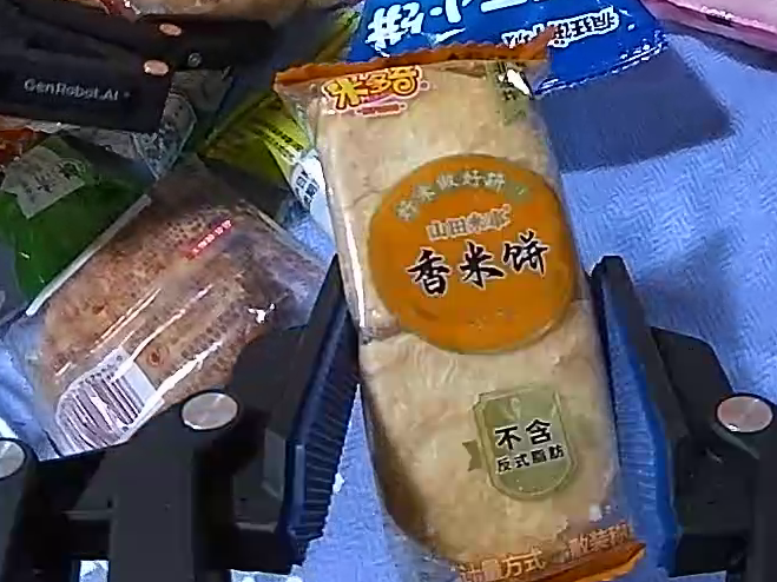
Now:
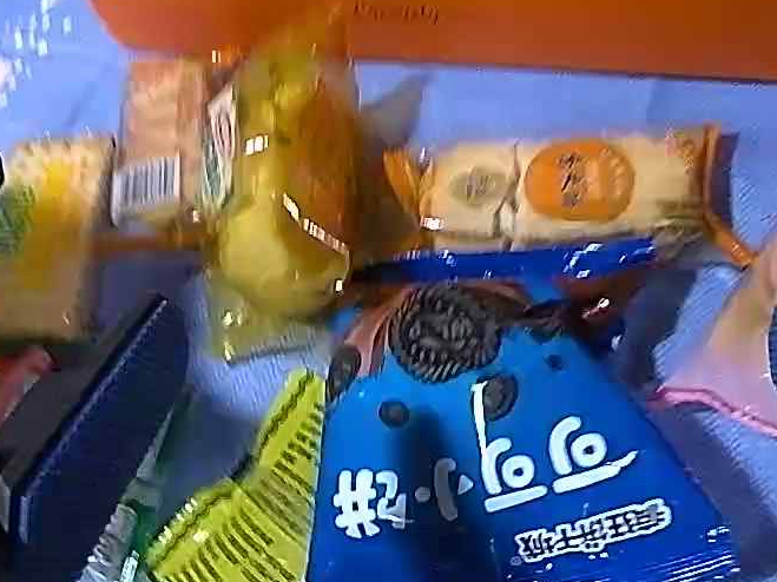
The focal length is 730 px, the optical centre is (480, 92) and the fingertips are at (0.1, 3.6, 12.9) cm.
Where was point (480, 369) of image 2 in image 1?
out of view
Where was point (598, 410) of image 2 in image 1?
out of view
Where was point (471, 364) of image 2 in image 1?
out of view
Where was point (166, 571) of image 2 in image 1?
[213, 151]
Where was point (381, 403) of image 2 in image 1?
out of view
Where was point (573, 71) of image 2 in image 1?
out of view
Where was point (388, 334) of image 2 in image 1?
out of view
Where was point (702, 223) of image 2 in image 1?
out of view
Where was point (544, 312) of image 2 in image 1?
out of view
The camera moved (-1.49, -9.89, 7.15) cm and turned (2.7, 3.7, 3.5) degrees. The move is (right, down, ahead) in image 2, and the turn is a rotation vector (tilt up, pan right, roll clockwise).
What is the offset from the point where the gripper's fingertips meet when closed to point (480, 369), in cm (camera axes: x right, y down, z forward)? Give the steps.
In image 1: out of view, so can't triangulate
Depth by eye: about 15.3 cm
Right of the camera: about 0.0 cm
Down from the camera: about 6.1 cm
Offset = (right, down, depth) - fingertips = (0.0, 6.1, 15.3) - (0.1, 3.6, 12.9) = (-0.1, 2.5, 2.4) cm
Would the fingertips close on that exact spot? no
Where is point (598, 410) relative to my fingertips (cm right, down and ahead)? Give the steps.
In image 1: out of view, so can't triangulate
Depth by eye: about 14.3 cm
Right of the camera: about 2.5 cm
Down from the camera: about 6.8 cm
Offset = (right, down, depth) - fingertips = (2.5, 6.8, 14.3) - (0.1, 3.6, 12.9) = (2.4, 3.2, 1.4) cm
Would the fingertips close on that exact spot? no
